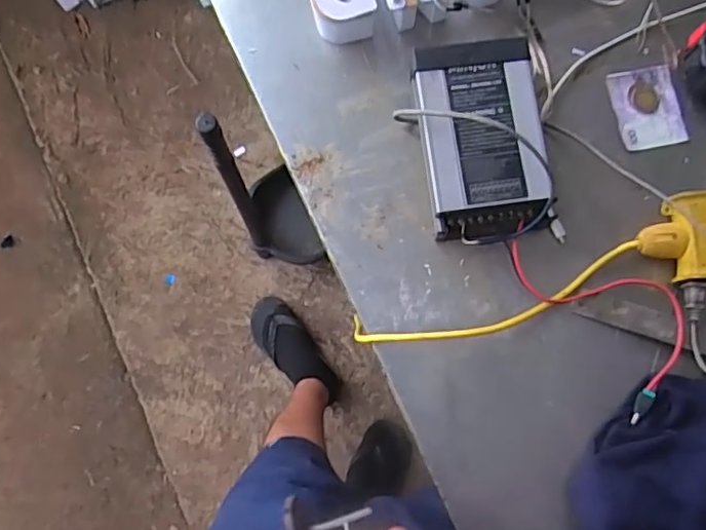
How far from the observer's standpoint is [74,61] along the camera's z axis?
145.4 cm

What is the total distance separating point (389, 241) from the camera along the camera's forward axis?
1.882 feet

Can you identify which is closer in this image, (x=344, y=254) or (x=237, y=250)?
(x=344, y=254)

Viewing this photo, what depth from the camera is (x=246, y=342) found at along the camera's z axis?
4.373 ft

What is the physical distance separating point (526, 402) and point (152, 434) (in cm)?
99.9

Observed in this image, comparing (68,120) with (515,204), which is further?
(68,120)

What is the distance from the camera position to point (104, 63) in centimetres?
145.3

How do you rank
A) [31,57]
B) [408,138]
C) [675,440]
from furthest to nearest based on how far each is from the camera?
[31,57] > [408,138] > [675,440]

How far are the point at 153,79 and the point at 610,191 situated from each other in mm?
1194

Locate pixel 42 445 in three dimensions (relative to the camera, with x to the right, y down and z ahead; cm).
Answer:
(-68.1, 39.6, 133.9)

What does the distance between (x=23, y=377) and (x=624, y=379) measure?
1.288m

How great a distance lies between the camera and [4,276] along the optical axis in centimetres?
137.7

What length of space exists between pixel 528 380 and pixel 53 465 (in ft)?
3.856

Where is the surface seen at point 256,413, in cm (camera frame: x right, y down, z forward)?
(-21.0, 32.4, 130.0)

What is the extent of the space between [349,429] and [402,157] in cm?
83.9

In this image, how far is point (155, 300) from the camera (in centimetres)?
135.0

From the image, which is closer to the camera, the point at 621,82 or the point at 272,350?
the point at 621,82

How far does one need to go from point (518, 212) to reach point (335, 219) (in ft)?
0.579

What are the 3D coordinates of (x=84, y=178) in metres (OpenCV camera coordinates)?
(-0.617, -0.200, 1.398)

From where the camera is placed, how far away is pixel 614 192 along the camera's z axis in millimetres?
564

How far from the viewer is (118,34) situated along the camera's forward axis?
1.472 m

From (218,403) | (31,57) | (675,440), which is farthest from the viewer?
(31,57)

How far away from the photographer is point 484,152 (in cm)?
53.3
